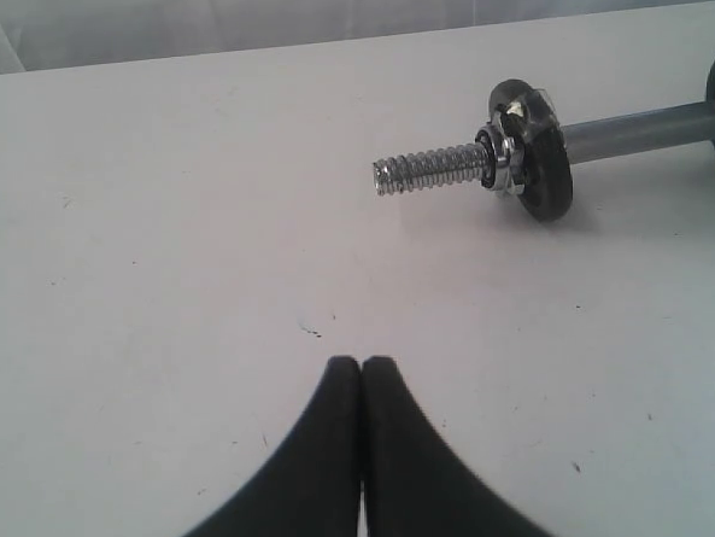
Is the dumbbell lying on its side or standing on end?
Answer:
lying on its side
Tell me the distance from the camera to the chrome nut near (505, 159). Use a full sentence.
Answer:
Along the camera's viewing axis, the chrome nut near (505, 159) is 352 mm out.
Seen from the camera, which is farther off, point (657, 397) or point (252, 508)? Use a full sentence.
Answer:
Seen from the camera, of point (657, 397) and point (252, 508) the further one is point (657, 397).
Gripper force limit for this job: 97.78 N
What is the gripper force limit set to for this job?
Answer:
97.78 N
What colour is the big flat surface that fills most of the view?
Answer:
white
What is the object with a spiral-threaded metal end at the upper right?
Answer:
a dumbbell
